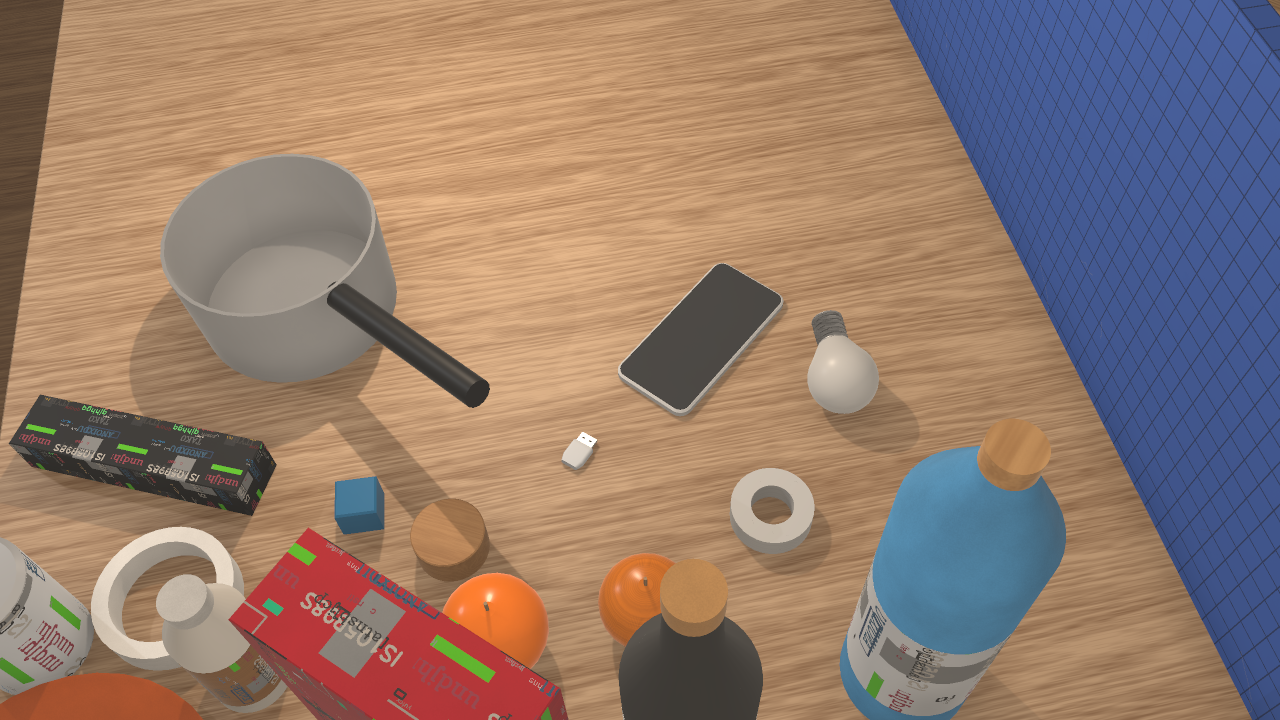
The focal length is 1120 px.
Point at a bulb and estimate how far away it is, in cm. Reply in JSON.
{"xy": [840, 367], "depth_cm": 85.3}
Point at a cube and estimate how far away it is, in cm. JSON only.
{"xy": [359, 505], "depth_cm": 82.2}
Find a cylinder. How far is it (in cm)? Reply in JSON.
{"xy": [450, 539], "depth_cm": 80.8}
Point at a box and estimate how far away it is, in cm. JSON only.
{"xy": [145, 454], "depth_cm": 84.3}
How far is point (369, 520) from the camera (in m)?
0.83
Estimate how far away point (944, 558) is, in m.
0.56
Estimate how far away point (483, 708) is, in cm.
55.3
